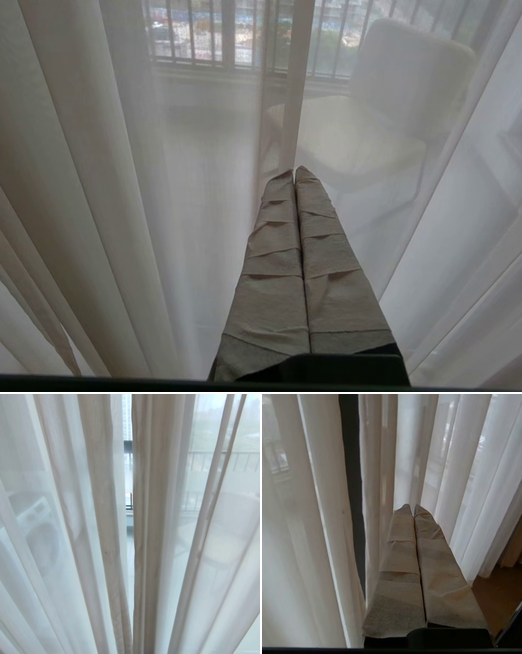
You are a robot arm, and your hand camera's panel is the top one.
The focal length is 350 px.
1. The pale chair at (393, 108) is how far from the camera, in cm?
Somewhere near 39 cm.
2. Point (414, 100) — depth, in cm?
I'd estimate 38 cm.
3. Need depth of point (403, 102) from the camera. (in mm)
I'd say 381 mm.
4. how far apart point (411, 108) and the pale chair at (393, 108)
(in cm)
About 2 cm, straight-line.
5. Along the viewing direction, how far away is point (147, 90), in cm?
It's about 37 cm away.
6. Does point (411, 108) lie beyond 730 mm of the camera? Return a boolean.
false
